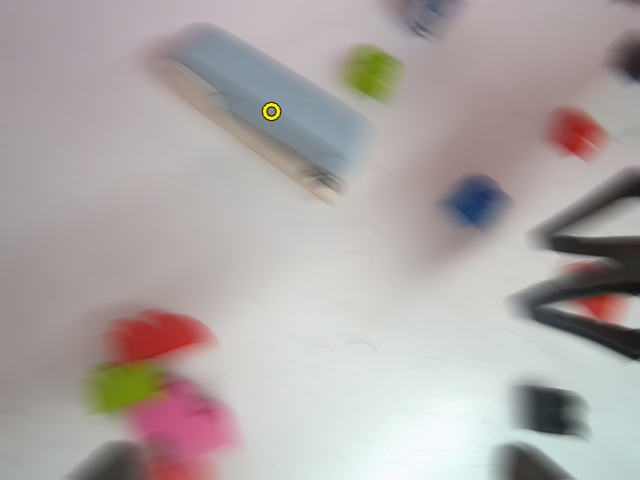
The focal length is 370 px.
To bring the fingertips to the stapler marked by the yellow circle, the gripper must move 28 millimeters left, 57 millimeters up and 196 millimeters forward.
